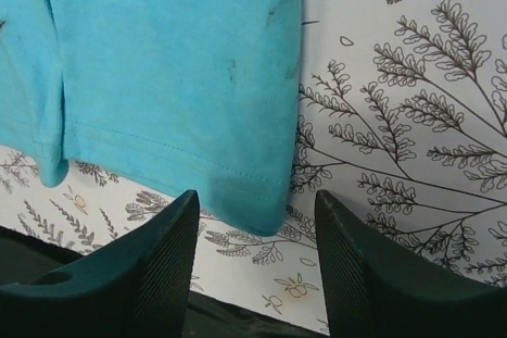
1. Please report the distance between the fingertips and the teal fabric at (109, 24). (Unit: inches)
3.4
